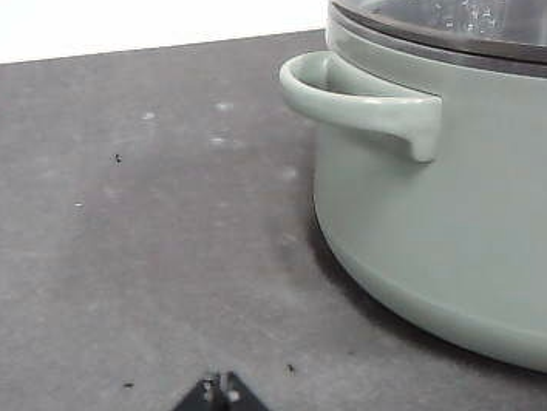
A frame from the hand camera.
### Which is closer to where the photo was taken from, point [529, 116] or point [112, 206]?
point [529, 116]

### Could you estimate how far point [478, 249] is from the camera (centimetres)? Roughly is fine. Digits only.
27

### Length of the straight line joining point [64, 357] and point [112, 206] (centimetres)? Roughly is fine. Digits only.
15

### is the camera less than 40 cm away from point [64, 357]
Yes.

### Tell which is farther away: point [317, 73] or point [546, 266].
point [317, 73]

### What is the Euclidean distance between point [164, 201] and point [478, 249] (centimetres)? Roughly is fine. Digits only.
24

